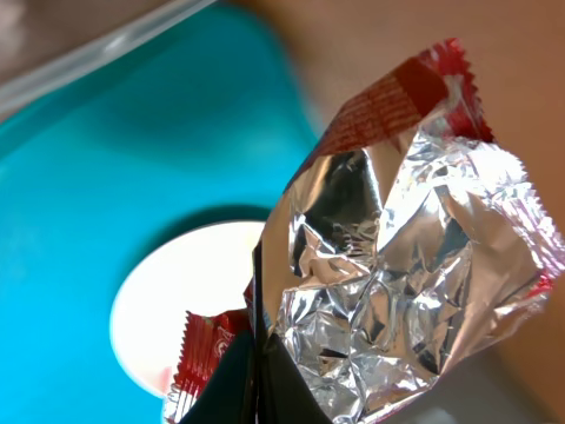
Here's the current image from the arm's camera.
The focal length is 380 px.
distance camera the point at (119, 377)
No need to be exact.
0.32 meters
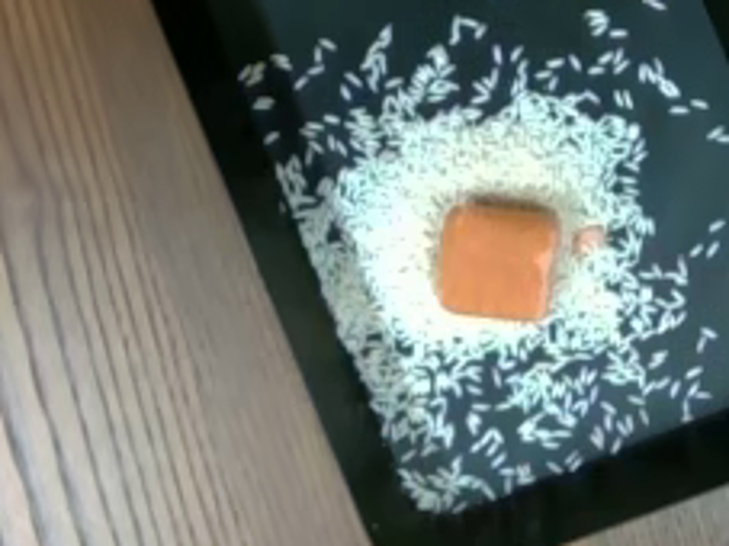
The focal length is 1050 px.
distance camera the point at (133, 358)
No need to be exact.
0.41 meters
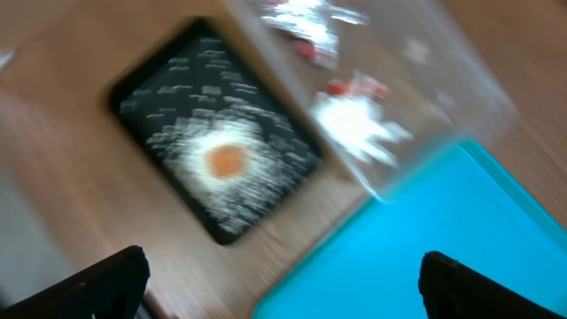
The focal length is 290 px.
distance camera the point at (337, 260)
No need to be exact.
0.40 meters
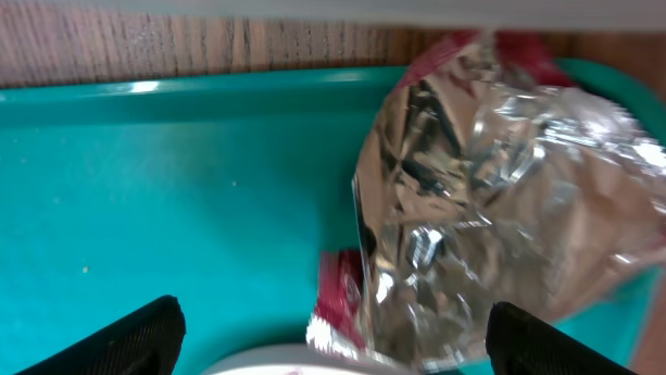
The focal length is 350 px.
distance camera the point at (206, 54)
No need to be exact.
0.12 meters
